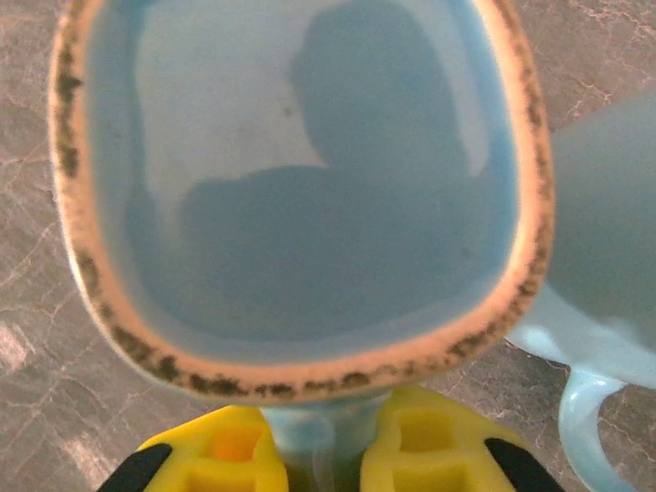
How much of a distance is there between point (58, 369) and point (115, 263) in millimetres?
108

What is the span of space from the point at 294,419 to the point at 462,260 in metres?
0.035

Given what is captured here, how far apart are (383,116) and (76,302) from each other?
126 millimetres

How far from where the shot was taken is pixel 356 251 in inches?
2.32

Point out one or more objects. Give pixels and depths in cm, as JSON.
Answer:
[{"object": "blue mug", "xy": [298, 205], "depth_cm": 5.9}]

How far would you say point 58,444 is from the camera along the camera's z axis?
13.2 centimetres

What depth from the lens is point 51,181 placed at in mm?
137

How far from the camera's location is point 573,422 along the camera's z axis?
0.421 ft

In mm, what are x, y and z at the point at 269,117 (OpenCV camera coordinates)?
(-8, -19, 60)

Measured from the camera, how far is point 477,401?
0.145m

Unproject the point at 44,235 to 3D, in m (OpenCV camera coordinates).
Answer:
(-0.095, -0.004, 0.136)

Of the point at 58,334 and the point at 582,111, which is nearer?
the point at 58,334

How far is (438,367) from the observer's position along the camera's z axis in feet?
0.172

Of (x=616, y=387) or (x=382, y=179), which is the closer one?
(x=382, y=179)

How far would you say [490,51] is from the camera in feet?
0.192

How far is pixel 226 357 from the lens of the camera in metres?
0.053

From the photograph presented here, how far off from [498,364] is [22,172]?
0.595ft

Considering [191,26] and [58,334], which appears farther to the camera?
[58,334]
